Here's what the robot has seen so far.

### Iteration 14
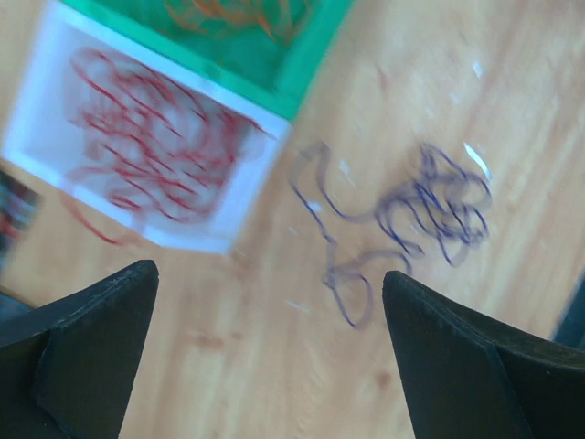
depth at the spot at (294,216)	34.9 centimeters
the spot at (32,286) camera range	39.0 centimeters

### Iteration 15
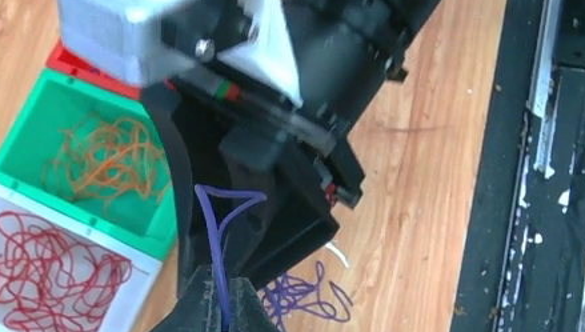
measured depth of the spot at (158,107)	22.0 centimeters
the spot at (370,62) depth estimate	24.2 centimeters
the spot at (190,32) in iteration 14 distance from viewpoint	31.2 centimeters
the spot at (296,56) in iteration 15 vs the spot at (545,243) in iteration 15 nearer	the spot at (296,56) in iteration 15
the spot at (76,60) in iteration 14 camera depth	28.0 centimeters
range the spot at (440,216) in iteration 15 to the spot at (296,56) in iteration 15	35.5 centimeters
